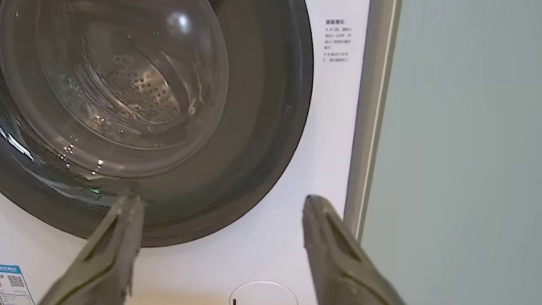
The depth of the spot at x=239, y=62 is 18.5 inches.
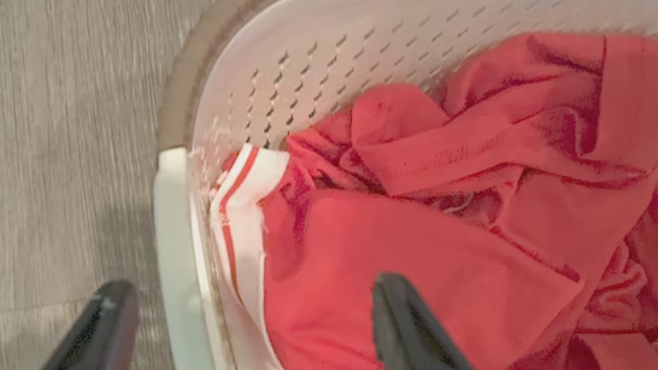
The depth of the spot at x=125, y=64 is 13.2 inches.
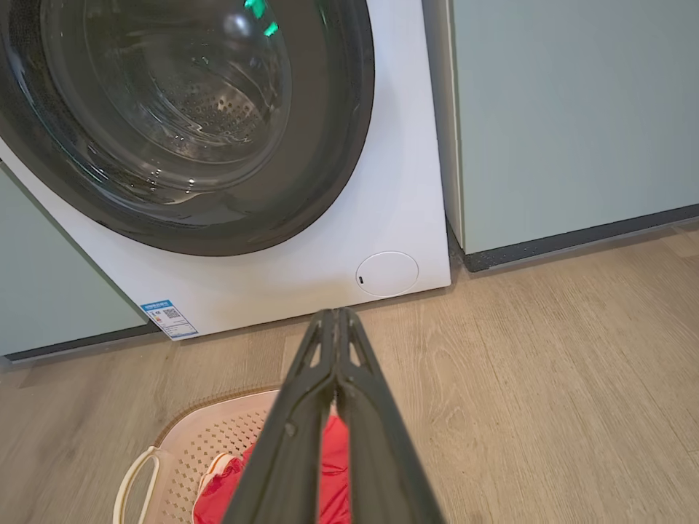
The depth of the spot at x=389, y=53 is 16.8 inches.
